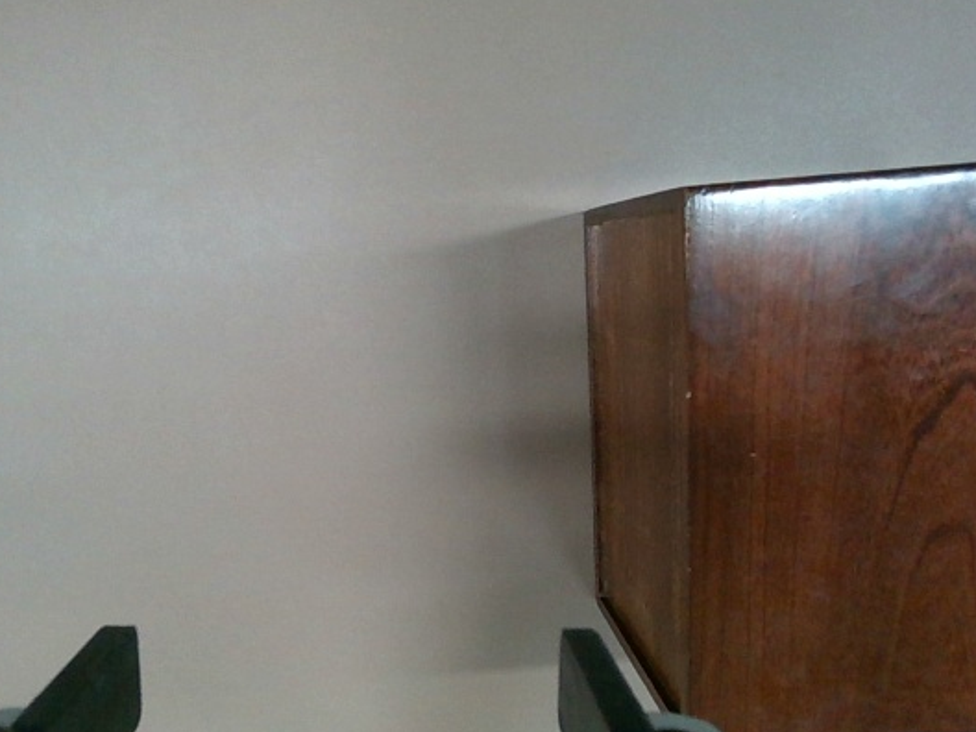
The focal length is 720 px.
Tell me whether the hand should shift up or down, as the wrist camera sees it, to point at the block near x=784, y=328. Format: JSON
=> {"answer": "up"}
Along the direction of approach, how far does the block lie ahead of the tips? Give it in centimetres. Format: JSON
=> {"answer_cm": 23.7}
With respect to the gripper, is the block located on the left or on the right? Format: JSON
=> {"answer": "right"}
